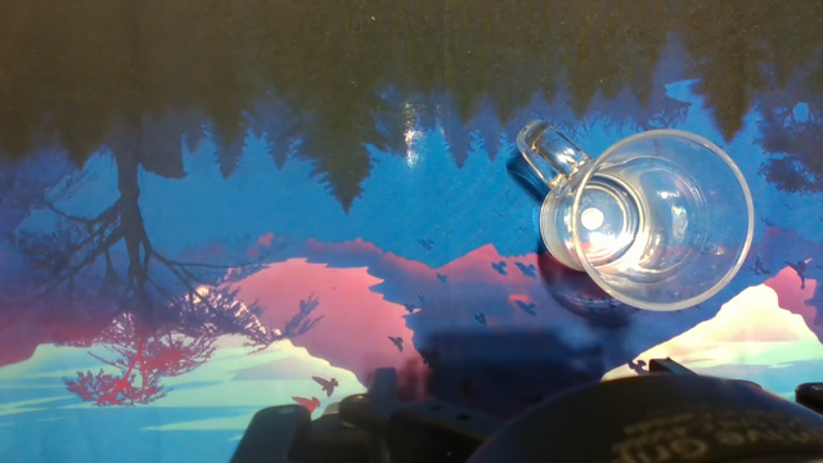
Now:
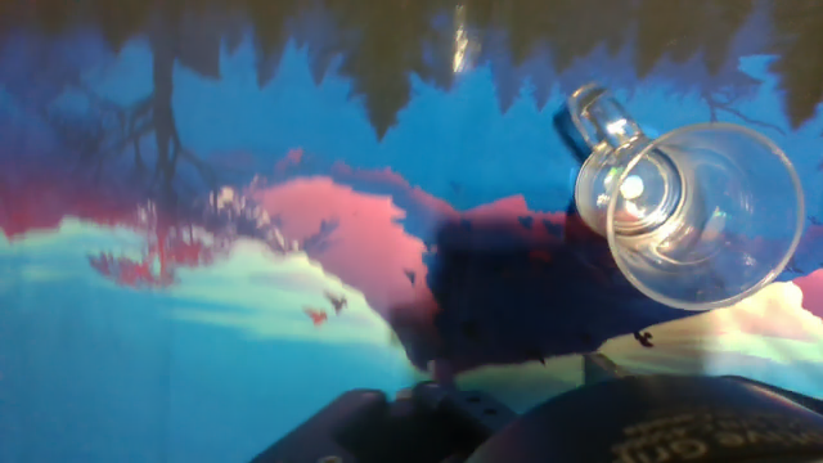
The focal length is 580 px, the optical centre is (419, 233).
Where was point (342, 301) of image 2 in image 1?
[333, 382]
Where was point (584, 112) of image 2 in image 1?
[533, 147]
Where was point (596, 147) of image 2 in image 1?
[551, 183]
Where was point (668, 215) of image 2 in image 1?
[634, 234]
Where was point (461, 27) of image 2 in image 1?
[407, 97]
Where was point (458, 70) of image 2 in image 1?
[410, 136]
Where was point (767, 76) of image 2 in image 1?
[692, 98]
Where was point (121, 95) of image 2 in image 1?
[87, 210]
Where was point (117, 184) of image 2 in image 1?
[89, 299]
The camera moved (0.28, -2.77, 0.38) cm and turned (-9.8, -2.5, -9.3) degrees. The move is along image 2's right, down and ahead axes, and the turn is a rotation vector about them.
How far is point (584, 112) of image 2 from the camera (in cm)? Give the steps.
Same point in image 1: (533, 147)
Lens distortion: small
Without the rotation = (533, 147) rotated by (9.8, 2.5, 9.3) degrees = (586, 64)
Disparity in y = 64 − 112 = -48 px
Pixels from centre = 64 − 233 = -169 px
Depth = (focal length × move down − pixels from centre × move ahead) ÷ disparity = (580 × (-2.77) − (-169) × 0.38) ÷ (-48) = (-1606.6 − (-64.22)) ÷ (-48) = -1542.38 ÷ (-48) = 32.1 cm
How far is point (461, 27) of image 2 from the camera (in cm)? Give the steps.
Same point in image 1: (407, 97)
Lens distortion: small
Without the rotation = (407, 97) rotated by (9.8, 2.5, 9.3) degrees = (464, -11)
Disparity in y = -11 − 27 = -38 px
Pixels from centre = -11 − 233 = -244 px
Depth = (focal length × move down − pixels from centre × move ahead) ÷ disparity = (580 × (-2.77) − (-244) × 0.38) ÷ (-38) = (-1606.6 − (-92.72)) ÷ (-38) = -1513.88 ÷ (-38) = 39.8 cm
